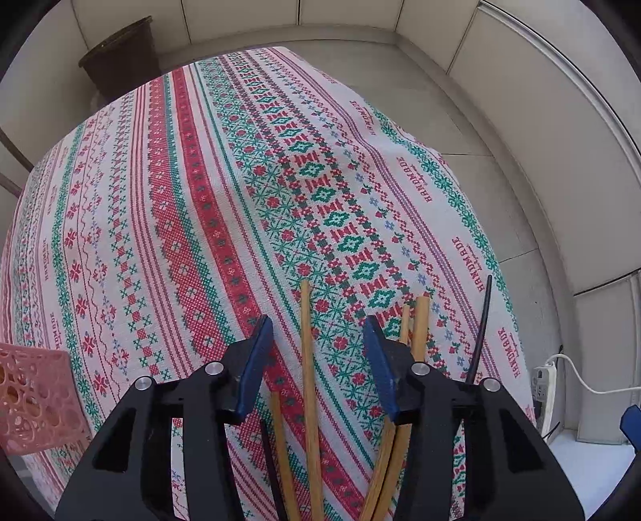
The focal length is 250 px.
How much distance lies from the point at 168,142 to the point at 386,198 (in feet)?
0.558

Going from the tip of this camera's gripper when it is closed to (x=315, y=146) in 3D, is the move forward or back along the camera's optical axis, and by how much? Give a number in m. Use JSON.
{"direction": "forward", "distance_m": 0.021}

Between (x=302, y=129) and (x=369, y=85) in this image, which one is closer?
(x=302, y=129)

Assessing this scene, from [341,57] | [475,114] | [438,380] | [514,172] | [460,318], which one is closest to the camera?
[438,380]

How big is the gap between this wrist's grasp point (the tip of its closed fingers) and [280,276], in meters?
0.034

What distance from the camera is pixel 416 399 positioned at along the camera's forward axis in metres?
0.067

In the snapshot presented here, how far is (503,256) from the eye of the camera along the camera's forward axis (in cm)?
45.1

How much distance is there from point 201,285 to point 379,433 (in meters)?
0.129

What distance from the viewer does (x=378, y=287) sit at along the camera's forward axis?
13.5 centimetres

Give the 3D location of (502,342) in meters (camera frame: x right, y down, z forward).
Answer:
(0.123, 0.055, 0.128)

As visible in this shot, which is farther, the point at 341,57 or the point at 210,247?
the point at 341,57

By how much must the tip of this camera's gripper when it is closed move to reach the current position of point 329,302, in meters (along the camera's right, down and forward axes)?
(0.005, -0.013, 0.000)

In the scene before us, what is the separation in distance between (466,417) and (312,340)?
0.274 ft

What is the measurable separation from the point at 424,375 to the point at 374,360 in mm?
26

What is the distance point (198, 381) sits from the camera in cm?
6.8

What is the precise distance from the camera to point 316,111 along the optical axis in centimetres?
16.8

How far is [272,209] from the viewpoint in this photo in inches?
5.55

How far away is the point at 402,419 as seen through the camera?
0.211ft

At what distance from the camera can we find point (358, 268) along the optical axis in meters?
0.138

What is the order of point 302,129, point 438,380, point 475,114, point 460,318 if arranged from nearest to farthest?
point 438,380 → point 460,318 → point 302,129 → point 475,114

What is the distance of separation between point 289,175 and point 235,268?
65 millimetres

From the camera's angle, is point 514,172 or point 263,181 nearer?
point 263,181

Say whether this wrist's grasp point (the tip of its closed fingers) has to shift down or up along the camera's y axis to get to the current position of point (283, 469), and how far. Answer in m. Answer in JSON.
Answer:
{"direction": "down", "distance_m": 0.077}

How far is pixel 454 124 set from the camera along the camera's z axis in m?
0.578

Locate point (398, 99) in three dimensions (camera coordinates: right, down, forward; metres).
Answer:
(0.229, -0.479, 0.589)

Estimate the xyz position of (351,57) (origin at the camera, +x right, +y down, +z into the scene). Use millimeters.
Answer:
(110, -732, 659)

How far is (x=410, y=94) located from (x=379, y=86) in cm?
10.1
